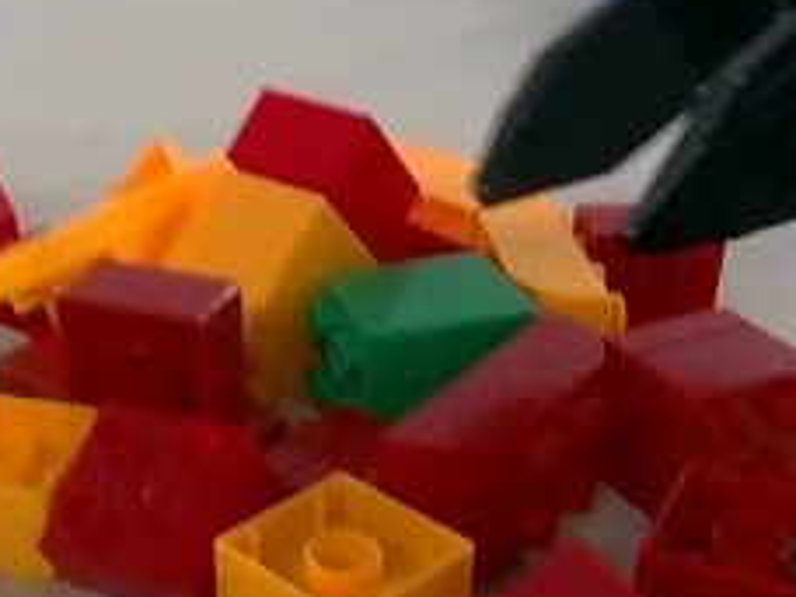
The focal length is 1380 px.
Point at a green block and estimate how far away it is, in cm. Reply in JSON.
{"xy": [403, 329], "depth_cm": 27.4}
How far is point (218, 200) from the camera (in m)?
0.315
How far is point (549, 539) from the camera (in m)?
0.260
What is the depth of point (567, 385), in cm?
25.7
